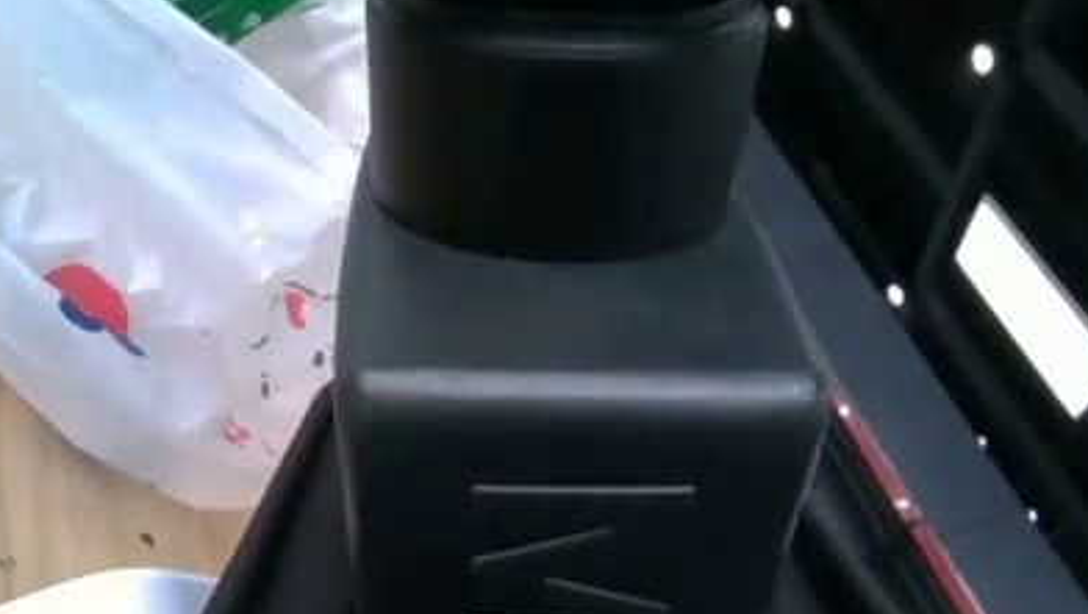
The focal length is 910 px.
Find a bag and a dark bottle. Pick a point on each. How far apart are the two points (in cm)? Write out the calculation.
Bag: pixel (117, 181), depth ≈ 16.0 cm
Dark bottle: pixel (581, 382), depth ≈ 6.3 cm
Difference in the image plane ≈ 8.0 cm
Depth difference = 16.0 - 6.3 = 9.7 cm
Straight-line distance = √(difference in the image plane² + depth difference²) = √(8.0² + 9.7²) = 12.6 cm
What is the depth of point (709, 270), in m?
0.072
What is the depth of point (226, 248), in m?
0.173
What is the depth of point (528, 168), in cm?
6.7
